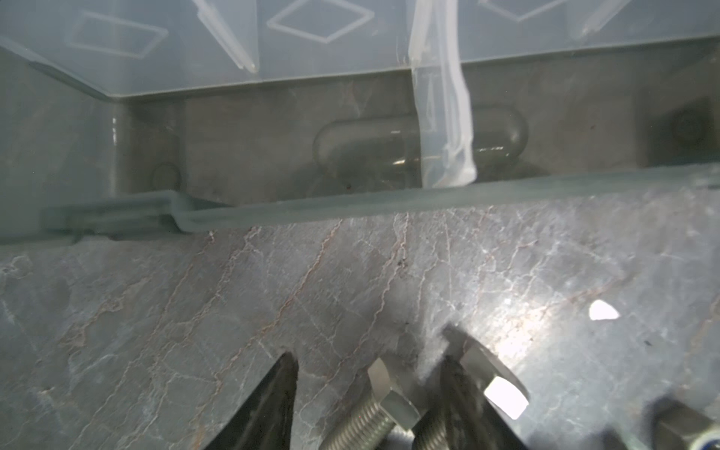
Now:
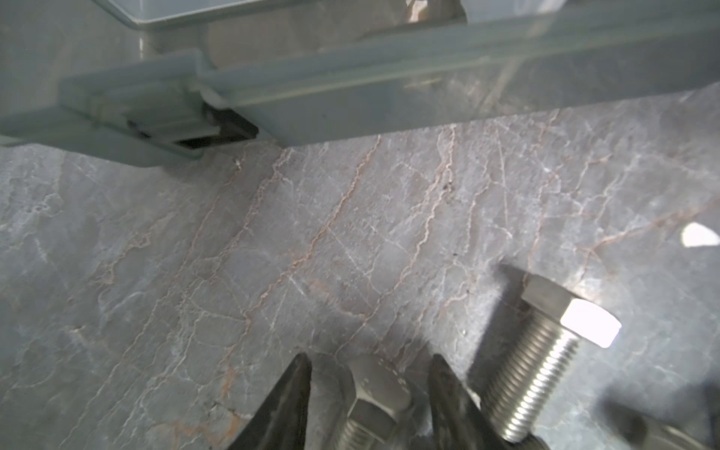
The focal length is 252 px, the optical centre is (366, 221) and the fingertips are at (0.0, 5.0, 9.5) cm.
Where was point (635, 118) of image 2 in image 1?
[556, 210]
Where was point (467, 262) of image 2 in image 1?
[417, 330]
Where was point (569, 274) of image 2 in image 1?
[501, 341]
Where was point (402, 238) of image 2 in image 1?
[361, 307]
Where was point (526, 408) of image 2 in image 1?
out of view
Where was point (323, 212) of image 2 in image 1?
[291, 282]
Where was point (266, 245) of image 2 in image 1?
[237, 311]
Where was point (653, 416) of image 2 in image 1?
out of view
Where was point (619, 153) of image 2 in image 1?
[543, 239]
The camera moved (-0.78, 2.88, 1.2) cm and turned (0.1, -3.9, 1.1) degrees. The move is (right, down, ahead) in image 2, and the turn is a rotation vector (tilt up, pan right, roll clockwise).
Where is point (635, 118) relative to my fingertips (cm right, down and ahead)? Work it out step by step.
Same point in image 1: (556, 210)
Lens distortion: small
Without the rotation = (556, 210) rotated by (-0.1, 3.9, -1.1) degrees = (584, 206)
Disparity in y = 206 - 118 = 88 px
Pixels from centre = 206 - 221 = -15 px
Depth = (focal length × move down - pixels from centre × move ahead) / disparity = (252 × 2.88 - (-15) × 1.2) / 88 = (725.76 - (-18)) / 88 = 743.76 / 88 = 8.5 cm
Right of the camera ≈ 9.1 cm
Down from the camera ≈ -3.3 cm
Offset = (right, down, depth) - fingertips = (9.1, -3.3, 8.5) - (0.0, 5.0, 9.5) = (9.1, -8.3, -1.0) cm
Would closing now pinch that exact spot? no
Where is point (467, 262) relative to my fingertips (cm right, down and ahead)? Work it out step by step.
Same point in image 1: (417, 330)
Lens distortion: small
Without the rotation = (417, 330) rotated by (-0.1, 3.9, -1.1) degrees = (437, 331)
Disparity in y = 331 - 262 = 69 px
Pixels from centre = 331 - 221 = 110 px
Depth = (focal length × move down - pixels from centre × move ahead) / disparity = (252 × 2.88 - 110 × 1.2) / 69 = (725.76 - 132) / 69 = 593.76 / 69 = 8.6 cm
Right of the camera = (x - centre x) × depth / focal length = (467 - 366) × 8.6 / 252 = 3.4 cm
Down from the camera = (y - centre y) × depth / focal length = (262 - 221) × 8.6 / 252 = 1.4 cm
Offset = (right, down, depth) - fingertips = (3.4, 1.4, 8.6) - (0.0, 5.0, 9.5) = (3.4, -3.6, -0.9) cm
Would closing now pinch that exact spot? no
